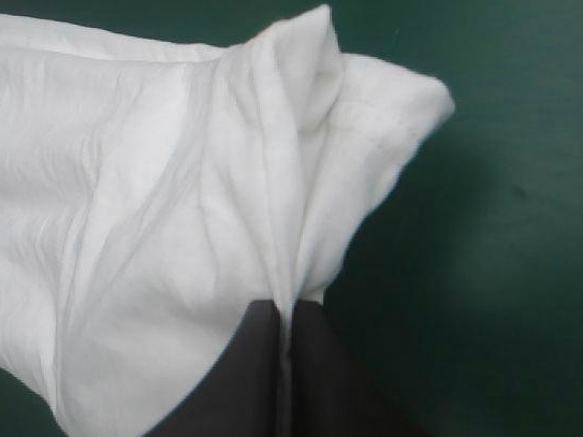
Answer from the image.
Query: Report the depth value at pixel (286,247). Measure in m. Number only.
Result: 0.126
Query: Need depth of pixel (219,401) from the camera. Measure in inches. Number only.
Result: 3.1
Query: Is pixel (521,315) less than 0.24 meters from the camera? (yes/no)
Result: Yes.
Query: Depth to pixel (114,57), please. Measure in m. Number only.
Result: 0.231
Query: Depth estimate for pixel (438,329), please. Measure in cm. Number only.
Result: 16.6
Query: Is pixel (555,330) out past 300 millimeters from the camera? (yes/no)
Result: No.
